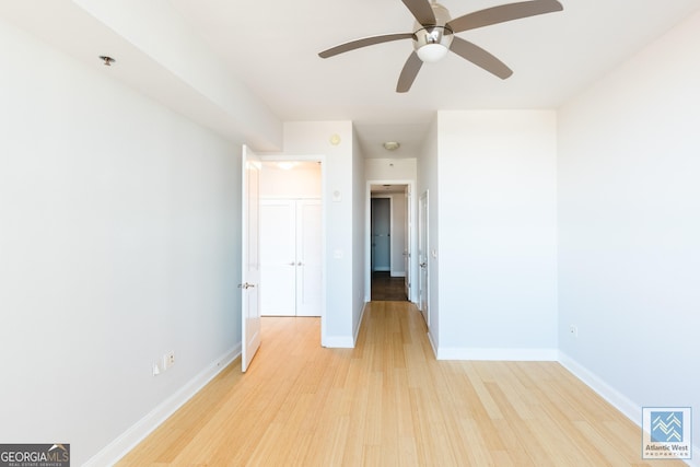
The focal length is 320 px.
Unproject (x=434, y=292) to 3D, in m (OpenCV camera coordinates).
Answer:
(0.99, 0.69, 3.71)

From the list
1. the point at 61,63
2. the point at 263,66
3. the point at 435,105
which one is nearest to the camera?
the point at 61,63

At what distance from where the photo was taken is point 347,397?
8.63 feet

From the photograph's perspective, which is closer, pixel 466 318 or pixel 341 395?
pixel 341 395

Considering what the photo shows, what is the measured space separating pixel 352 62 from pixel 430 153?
1.85 meters

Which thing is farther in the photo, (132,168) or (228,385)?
(228,385)

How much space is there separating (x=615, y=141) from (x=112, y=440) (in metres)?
4.06

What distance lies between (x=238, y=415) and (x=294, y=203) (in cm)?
309

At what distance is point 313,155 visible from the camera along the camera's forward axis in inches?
148

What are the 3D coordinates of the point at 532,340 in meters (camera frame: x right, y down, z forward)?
(1.92, 1.13, 3.35)

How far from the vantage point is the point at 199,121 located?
2.70 m

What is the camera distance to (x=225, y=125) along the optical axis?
2797 millimetres

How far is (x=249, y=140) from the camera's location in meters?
3.29

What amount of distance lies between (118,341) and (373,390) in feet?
6.33

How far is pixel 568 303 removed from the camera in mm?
3150

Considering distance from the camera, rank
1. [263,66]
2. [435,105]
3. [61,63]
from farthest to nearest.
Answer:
[435,105] → [263,66] → [61,63]

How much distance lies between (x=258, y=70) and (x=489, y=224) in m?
2.64

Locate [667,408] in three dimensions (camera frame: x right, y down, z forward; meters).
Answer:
(2.04, 1.12, 2.04)

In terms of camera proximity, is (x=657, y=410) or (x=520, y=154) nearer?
(x=657, y=410)

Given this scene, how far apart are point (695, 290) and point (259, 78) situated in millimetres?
3332

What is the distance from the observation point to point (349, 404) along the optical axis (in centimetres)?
253

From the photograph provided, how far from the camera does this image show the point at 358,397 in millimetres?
2625

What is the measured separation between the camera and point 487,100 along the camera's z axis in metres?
3.09
